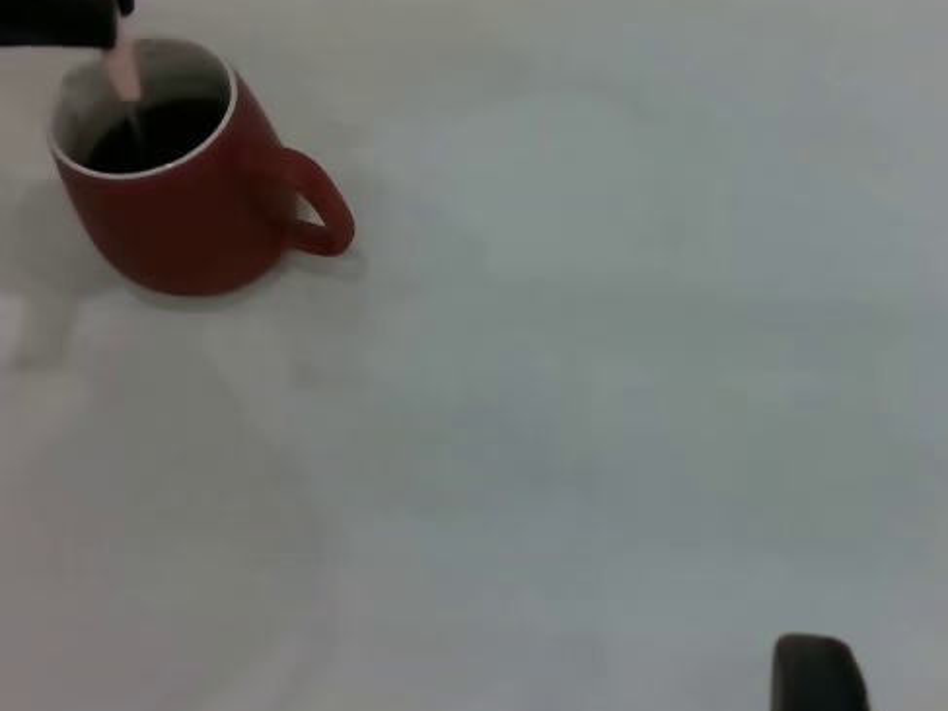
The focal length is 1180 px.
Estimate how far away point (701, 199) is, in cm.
60.0
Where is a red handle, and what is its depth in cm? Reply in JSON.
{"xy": [279, 162], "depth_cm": 51.5}
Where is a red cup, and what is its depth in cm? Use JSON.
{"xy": [197, 224], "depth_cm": 52.1}
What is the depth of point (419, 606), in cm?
49.8
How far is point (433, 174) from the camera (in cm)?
60.7
